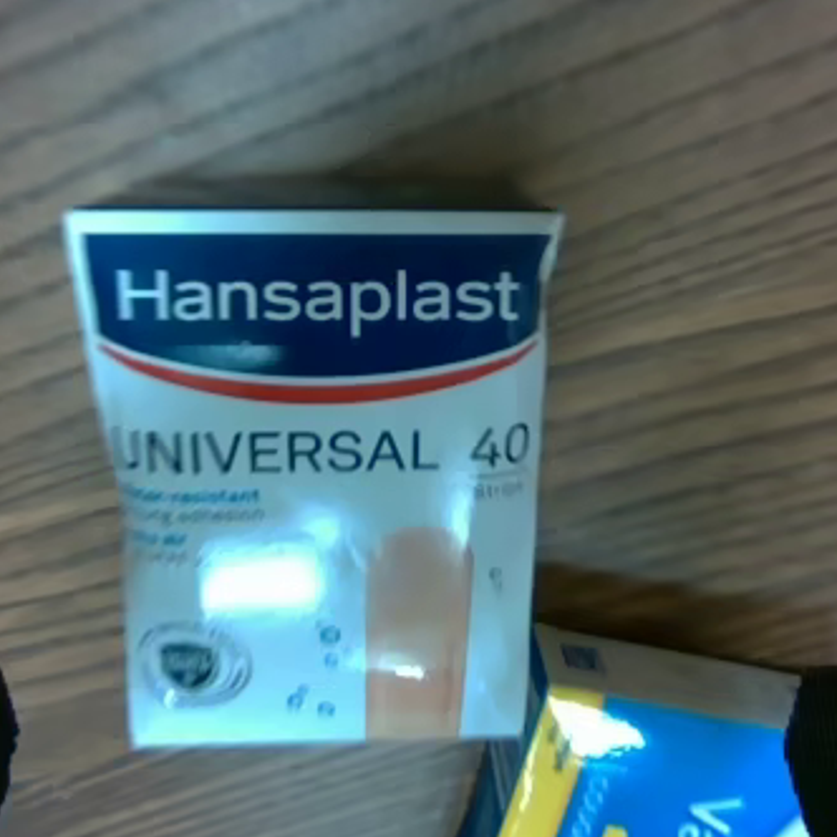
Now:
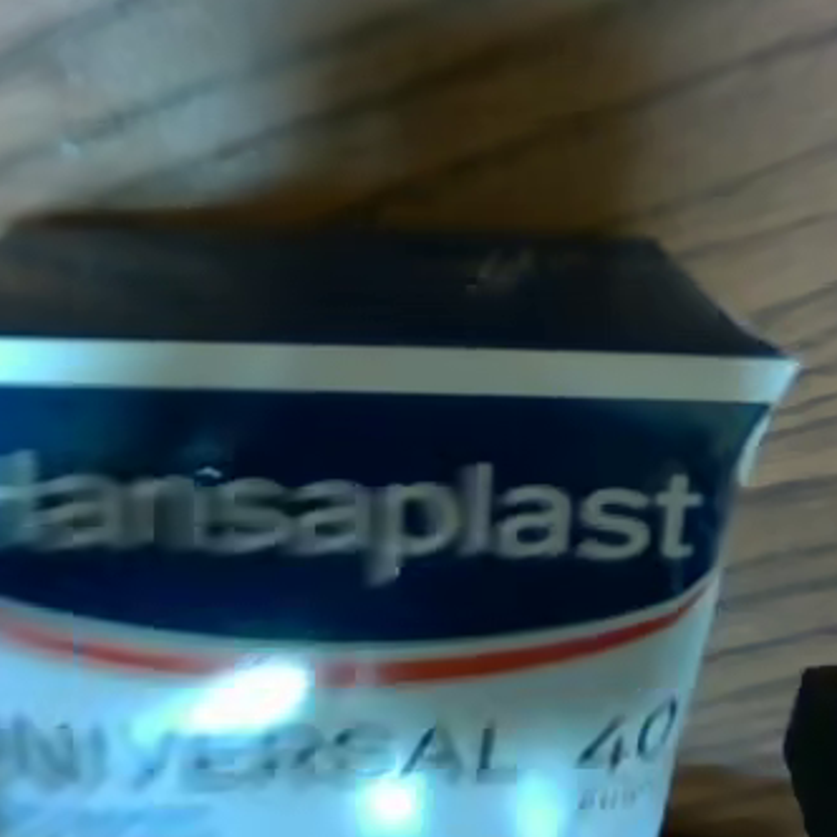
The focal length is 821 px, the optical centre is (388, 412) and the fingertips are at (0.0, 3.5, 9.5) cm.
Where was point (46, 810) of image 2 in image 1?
[162, 496]
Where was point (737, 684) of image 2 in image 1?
[611, 503]
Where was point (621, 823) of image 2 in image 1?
[505, 510]
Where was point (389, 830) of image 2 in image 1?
[365, 509]
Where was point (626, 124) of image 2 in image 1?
[494, 117]
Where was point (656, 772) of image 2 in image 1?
[524, 478]
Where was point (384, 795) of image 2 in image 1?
[359, 483]
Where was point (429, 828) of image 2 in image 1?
[388, 507]
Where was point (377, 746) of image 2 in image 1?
[352, 446]
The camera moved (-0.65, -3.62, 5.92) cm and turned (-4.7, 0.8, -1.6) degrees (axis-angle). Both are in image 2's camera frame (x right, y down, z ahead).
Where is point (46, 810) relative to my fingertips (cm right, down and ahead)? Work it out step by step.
Match in image 1: (162, 496)
Lens distortion: small
With the camera's turn undone = (162, 496) rotated by (4.7, -0.8, 1.6) degrees = (149, 422)
Shift in y = 422 - 810 = -388 px
Pixels from centre = 422 - 412 = 10 px
Depth = (focal length * move down - pixels from centre * move ahead) / shift = (821 * (-3.62) - 10 * 5.92) / (-388) = (-2972.02 - 59.2) / (-388) = -3031.22 / (-388) = 7.8 cm
Right of the camera = (x - centre x) * depth / focal length = (46 - 388) * 7.8 / 821 = -3.2 cm
Down from the camera = (y - centre y) * depth / focal length = (810 - 412) * 7.8 / 821 = 3.8 cm
From the fingertips = (right, down, depth) - fingertips = (-3.2, 3.8, 7.8) - (0.0, 3.5, 9.5) = (-3.2, 0.3, -1.7) cm
Between the fingers? maybe
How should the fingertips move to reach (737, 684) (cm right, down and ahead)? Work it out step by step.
Match in image 1: (611, 503)
Lens distortion: small
With the camera's turn undone = (611, 503) rotated by (4.7, -0.8, 1.6) degrees = (596, 441)
Shift in y = 441 - 684 = -243 px
Pixels from centre = 441 - 412 = 29 px
Depth = (focal length * move down - pixels from centre * move ahead) / shift = (821 * (-3.62) - 29 * 5.92) / (-243) = (-2972.02 - 171.68) / (-243) = -3143.7 / (-243) = 12.9 cm
Right of the camera = (x - centre x) * depth / focal length = (737 - 388) * 12.9 / 821 = 5.5 cm
Down from the camera = (y - centre y) * depth / focal length = (684 - 412) * 12.9 / 821 = 4.3 cm
From the fingertips = (right, down, depth) - fingertips = (5.5, 4.3, 12.9) - (0.0, 3.5, 9.5) = (5.5, 0.8, 3.4) cm
Between the fingers? no
